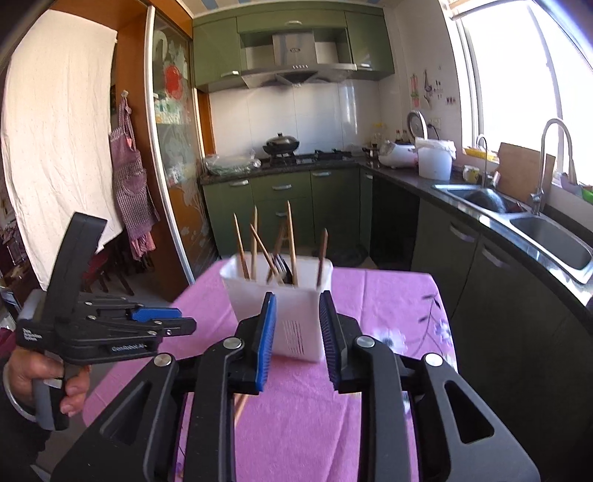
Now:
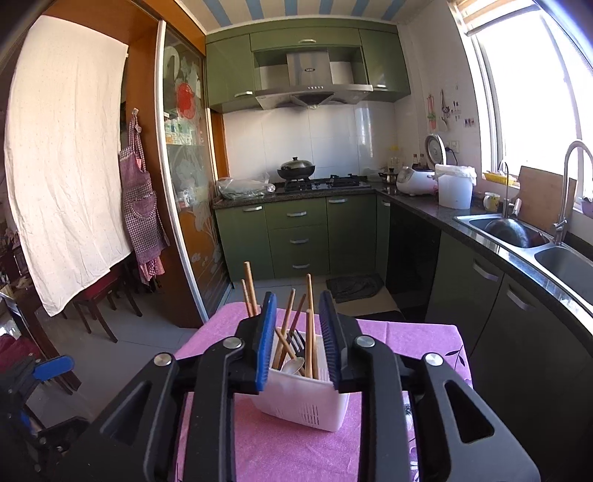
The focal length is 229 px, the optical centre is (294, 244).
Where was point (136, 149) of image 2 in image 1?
[126, 129]
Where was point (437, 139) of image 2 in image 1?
[418, 116]
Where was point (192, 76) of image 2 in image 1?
[179, 58]
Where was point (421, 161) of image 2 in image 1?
[403, 137]
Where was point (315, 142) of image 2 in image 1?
[300, 119]
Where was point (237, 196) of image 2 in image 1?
[224, 171]
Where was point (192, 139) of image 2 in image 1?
[179, 118]
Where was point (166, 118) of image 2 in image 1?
[155, 98]
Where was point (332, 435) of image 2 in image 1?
[317, 365]
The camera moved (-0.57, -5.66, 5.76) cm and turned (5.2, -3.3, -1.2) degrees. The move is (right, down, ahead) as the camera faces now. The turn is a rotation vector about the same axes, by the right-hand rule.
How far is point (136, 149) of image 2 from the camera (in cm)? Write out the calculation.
Match in image 1: (126, 129)
Lens distortion: too large to triangulate
Depth by eye: about 100.5 cm
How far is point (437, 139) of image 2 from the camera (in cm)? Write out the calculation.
Match in image 1: (418, 116)
Lens distortion: too large to triangulate
Depth by eye: about 112.5 cm
